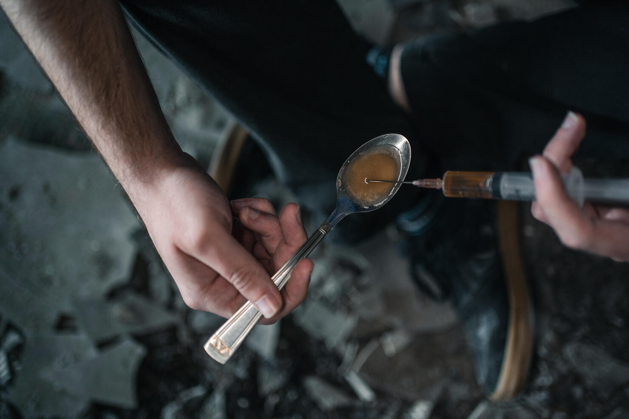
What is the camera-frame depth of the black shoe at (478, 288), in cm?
69.6
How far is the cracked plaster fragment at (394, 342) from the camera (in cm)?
73.1
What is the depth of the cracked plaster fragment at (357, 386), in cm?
72.1
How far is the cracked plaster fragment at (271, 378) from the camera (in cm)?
72.5
